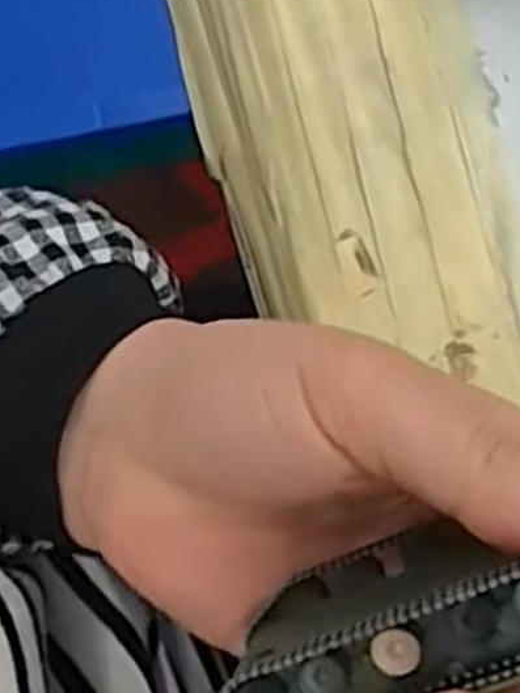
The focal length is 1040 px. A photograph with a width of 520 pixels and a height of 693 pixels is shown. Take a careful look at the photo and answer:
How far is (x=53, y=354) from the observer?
0.841 feet

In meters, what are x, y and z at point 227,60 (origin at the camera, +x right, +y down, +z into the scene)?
(-0.009, -0.078, 0.282)

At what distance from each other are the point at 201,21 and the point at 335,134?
52mm

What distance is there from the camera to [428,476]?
18.3cm

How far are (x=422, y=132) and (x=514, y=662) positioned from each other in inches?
5.75

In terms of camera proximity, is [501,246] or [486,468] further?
[501,246]

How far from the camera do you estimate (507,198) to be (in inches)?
10.55

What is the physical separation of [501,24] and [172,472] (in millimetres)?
150

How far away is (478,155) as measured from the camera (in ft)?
0.885

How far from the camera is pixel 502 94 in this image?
0.272 m

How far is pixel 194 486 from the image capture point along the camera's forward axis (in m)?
0.220

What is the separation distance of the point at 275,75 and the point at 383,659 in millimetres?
161

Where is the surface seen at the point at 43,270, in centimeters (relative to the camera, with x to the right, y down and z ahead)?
(-5.0, -1.9, 25.5)

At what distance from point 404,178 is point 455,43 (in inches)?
1.59

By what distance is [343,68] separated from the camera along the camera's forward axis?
27.0cm

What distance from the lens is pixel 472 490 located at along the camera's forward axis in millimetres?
179

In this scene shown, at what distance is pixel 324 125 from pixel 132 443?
0.100 meters

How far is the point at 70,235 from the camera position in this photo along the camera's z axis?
0.264 meters

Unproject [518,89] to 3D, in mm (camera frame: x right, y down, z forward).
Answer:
(70, -69, 272)
